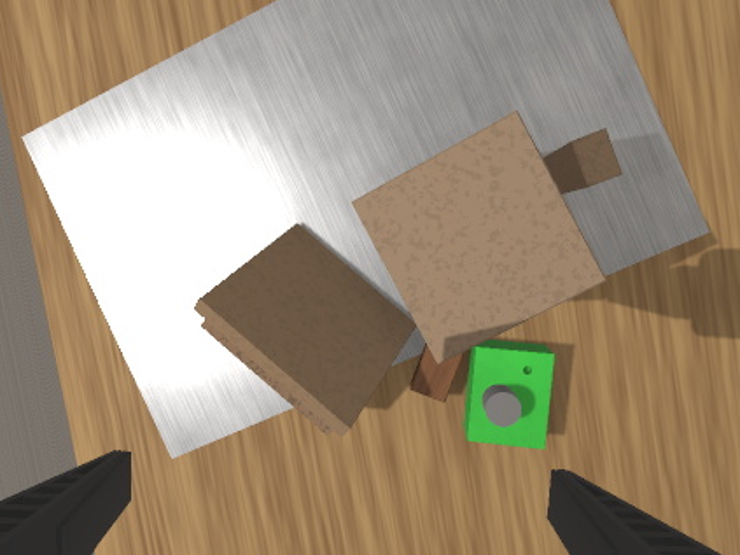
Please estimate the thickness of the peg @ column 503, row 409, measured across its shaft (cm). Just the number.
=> 2.2
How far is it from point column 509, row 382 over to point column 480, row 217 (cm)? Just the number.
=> 18.7
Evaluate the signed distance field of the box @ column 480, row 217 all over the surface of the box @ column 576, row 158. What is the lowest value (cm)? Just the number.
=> 3.5
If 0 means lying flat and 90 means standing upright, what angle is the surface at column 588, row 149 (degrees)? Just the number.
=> 0
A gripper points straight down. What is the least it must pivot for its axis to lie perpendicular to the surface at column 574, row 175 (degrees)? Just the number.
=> 89
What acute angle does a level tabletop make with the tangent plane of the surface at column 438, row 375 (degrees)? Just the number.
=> 0
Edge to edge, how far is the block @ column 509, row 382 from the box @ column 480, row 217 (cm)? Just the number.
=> 3.4
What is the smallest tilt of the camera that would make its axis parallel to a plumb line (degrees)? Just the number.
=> 6
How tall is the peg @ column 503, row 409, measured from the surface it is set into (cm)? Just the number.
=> 2.0
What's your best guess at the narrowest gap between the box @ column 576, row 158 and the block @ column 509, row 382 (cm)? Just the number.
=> 10.3
